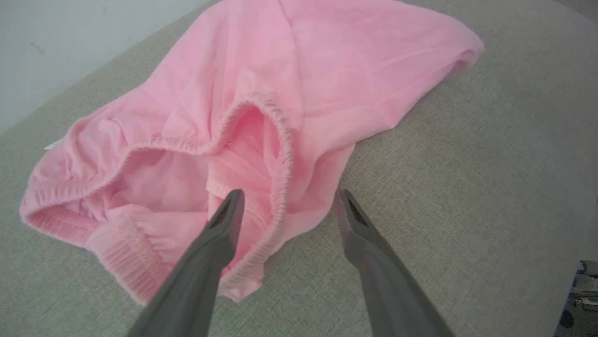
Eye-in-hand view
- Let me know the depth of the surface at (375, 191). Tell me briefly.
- From the lens, the surface at (375, 191) is about 161 mm away.
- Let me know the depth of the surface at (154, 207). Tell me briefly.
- From the lens, the surface at (154, 207) is about 150 mm away.
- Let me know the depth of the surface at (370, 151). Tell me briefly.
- From the lens, the surface at (370, 151) is about 175 mm away.
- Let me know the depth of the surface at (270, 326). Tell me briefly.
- From the lens, the surface at (270, 326) is about 127 mm away.
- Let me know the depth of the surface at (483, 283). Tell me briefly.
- From the lens, the surface at (483, 283) is about 143 mm away.
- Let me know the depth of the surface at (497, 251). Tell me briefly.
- From the lens, the surface at (497, 251) is about 151 mm away.
